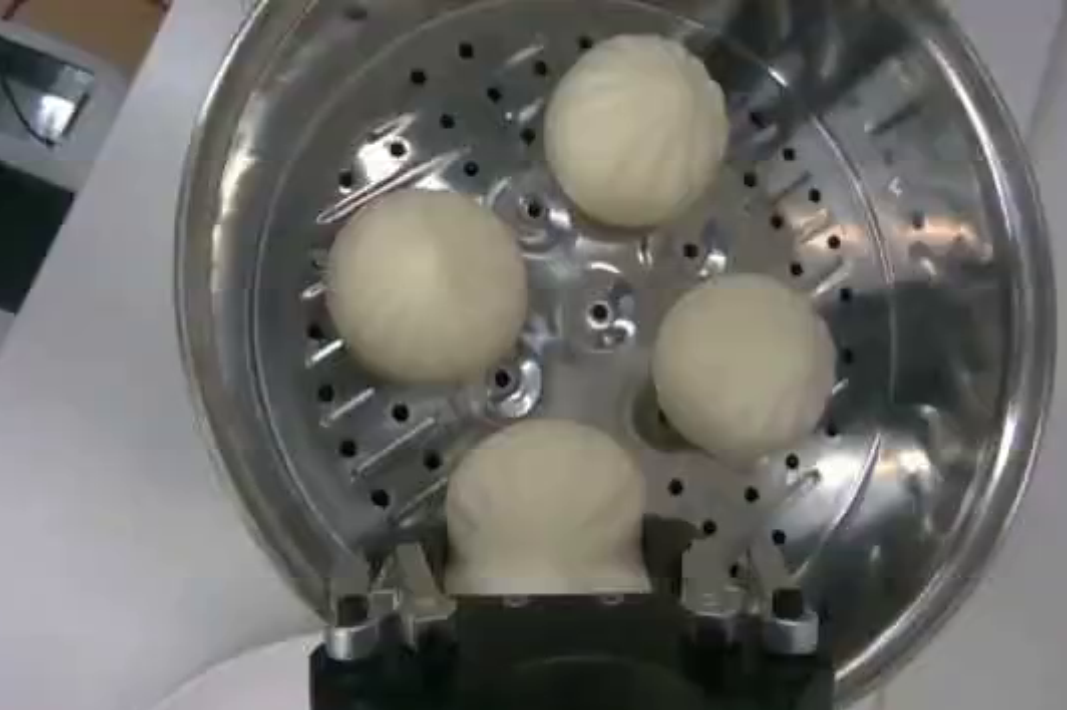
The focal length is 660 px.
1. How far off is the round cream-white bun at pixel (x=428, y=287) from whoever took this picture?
Roughly 22.3 centimeters
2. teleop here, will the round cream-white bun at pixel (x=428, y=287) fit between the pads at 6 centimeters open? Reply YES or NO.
NO
